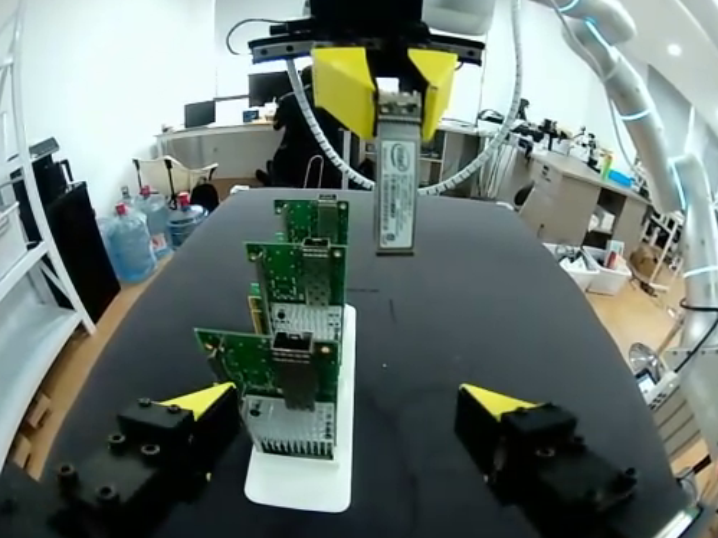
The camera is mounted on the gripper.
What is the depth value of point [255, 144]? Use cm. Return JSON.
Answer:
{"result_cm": 277}
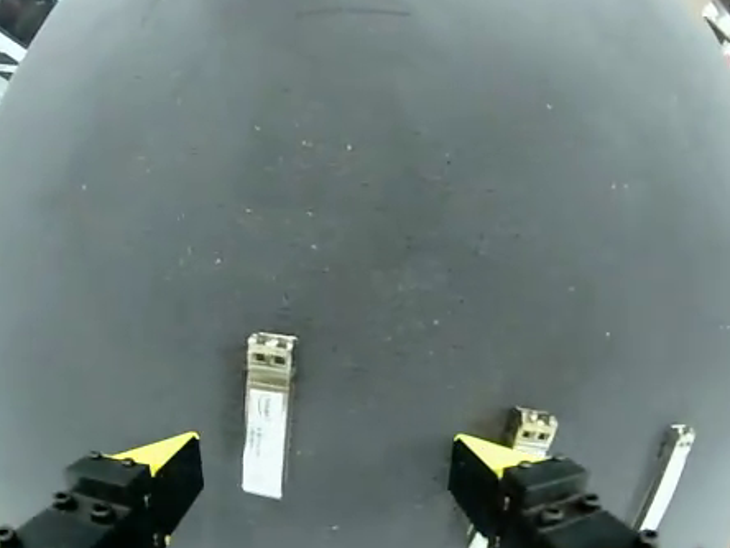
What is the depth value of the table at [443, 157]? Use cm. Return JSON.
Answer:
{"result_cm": 12}
